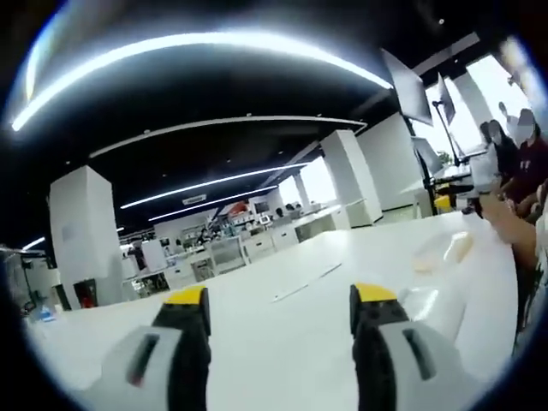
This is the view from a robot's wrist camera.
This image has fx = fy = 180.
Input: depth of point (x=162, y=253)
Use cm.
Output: 193.7 centimetres
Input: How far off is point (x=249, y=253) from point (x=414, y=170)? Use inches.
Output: 160.9 inches
